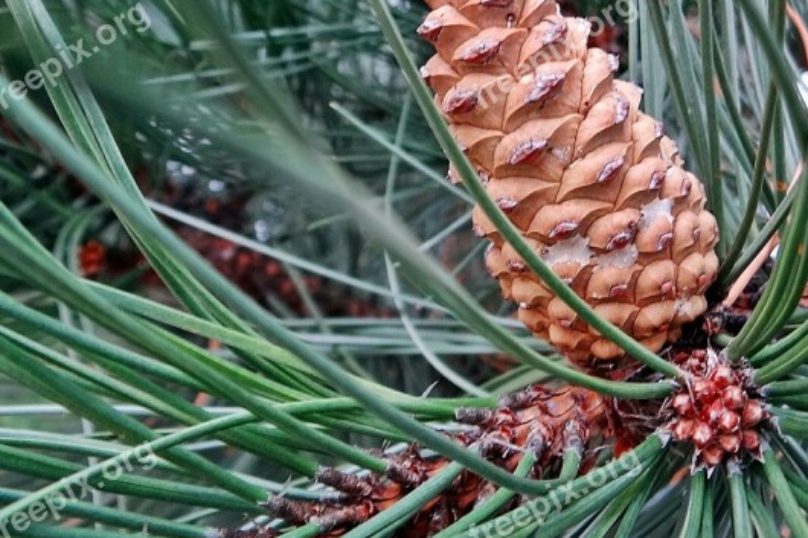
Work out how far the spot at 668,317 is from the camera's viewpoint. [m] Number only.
0.21
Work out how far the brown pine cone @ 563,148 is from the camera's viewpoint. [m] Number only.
0.20
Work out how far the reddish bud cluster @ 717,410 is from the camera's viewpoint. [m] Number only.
0.20
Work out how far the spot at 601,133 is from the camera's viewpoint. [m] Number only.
0.21
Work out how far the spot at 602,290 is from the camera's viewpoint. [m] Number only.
0.21
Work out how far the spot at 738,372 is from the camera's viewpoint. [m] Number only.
0.21
